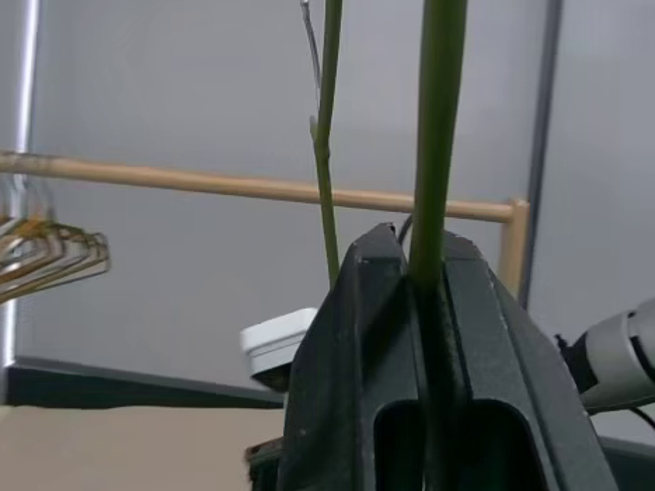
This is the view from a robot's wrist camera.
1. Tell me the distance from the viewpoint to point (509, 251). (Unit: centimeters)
Its depth is about 75.6 centimeters.
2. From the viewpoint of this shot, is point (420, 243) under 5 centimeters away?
no
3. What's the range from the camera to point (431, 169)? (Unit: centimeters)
Around 7.0 centimeters.
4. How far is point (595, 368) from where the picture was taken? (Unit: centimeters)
Roughly 39.4 centimeters.
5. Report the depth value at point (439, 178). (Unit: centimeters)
I'd say 7.1 centimeters.
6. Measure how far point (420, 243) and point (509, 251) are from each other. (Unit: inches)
About 28.5 inches apart.
